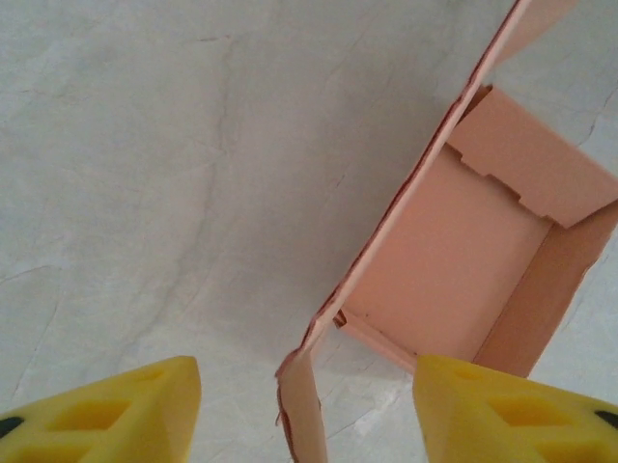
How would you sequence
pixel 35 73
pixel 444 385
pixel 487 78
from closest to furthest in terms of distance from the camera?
pixel 444 385, pixel 35 73, pixel 487 78

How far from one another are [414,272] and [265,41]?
169 millimetres

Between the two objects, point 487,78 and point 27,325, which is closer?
point 27,325

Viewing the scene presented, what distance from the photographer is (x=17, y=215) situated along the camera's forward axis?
21.3 cm

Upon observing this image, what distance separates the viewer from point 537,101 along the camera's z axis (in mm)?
248

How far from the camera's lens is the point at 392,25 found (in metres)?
0.237

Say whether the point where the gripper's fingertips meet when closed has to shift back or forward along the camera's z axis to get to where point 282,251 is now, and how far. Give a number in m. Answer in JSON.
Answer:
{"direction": "forward", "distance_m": 0.137}

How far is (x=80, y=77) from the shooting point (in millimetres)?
217

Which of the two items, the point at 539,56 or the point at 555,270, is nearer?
the point at 555,270

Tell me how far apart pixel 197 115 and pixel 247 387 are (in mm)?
166

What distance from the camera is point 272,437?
0.753 feet

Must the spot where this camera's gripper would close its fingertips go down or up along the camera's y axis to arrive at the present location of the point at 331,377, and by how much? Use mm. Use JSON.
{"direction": "down", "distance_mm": 54}

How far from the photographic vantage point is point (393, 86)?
23.7 centimetres

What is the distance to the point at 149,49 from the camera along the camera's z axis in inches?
8.70

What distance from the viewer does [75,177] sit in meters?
0.217

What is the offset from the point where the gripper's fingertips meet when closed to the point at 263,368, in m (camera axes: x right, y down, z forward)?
(-0.025, 0.047, 0.136)

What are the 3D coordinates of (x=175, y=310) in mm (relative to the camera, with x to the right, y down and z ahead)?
(-76, 46, 223)

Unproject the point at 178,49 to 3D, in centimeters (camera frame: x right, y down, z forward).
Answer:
(-7.4, -10.9, 22.3)

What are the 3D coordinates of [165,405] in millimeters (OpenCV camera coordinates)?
(-27, 34, 73)

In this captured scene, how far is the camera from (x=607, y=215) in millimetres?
215

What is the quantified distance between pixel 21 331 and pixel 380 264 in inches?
8.38

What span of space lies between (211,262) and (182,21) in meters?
0.144

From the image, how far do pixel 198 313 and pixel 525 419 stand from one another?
0.186 meters

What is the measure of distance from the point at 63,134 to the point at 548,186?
0.936ft

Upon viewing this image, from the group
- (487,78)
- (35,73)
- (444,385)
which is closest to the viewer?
(444,385)

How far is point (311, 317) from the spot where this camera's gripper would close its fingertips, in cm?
14.0
